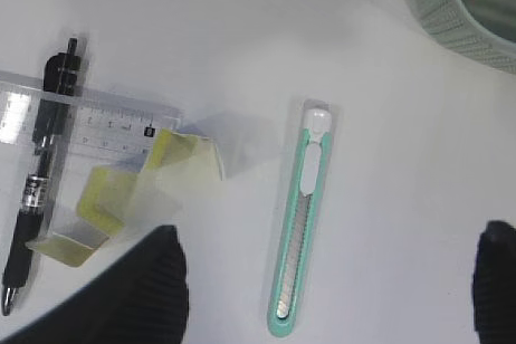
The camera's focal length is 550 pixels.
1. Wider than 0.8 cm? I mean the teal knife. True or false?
true
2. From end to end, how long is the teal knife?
Roughly 13.0 cm at its longest.
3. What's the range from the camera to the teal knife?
It's 30.7 cm away.
